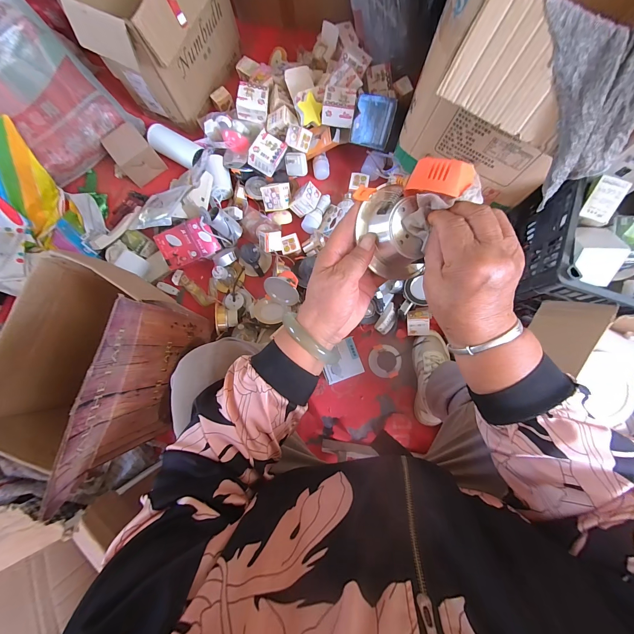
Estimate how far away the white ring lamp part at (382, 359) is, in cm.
79.2
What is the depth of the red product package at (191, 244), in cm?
81.4
